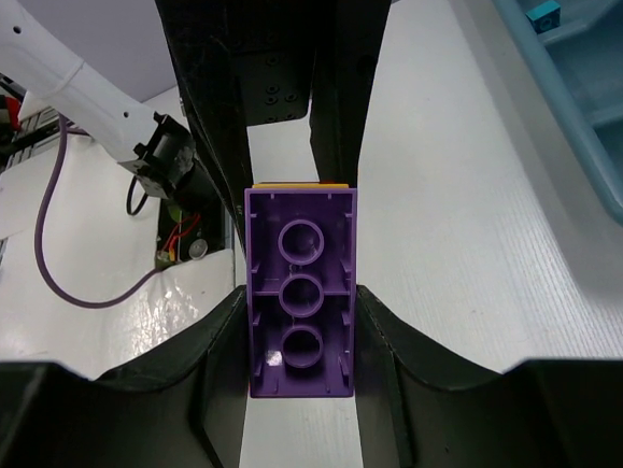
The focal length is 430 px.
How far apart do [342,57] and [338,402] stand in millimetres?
346

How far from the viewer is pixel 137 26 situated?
675 mm

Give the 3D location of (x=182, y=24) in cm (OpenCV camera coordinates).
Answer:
(-4.2, -6.8, 13.6)

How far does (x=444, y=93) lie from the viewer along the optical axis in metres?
0.539

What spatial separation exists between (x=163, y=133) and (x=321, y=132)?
14.17 inches

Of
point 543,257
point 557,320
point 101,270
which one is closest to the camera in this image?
point 557,320

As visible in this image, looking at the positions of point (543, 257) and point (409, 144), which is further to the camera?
point (409, 144)

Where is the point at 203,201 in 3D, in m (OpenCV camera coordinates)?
(-0.150, -0.045, 0.587)

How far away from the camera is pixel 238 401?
0.373 ft

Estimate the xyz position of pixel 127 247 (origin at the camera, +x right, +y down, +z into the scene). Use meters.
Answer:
(-0.282, 0.022, 0.642)

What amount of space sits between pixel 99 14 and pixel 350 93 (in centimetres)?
66.3

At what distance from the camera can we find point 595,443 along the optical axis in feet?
0.100

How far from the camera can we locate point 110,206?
0.710 meters

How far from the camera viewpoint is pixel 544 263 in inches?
15.75

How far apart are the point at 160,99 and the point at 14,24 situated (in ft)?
1.351

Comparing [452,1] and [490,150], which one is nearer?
[490,150]

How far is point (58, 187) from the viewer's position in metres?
0.804

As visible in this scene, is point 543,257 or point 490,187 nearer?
point 543,257

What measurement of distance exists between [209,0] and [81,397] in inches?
5.11

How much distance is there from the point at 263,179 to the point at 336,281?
478 mm

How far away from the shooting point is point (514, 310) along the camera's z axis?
0.391 m

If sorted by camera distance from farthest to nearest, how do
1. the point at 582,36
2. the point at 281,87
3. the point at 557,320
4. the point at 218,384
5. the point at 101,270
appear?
the point at 101,270 > the point at 582,36 > the point at 557,320 > the point at 281,87 > the point at 218,384

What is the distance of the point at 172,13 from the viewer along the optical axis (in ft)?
0.438
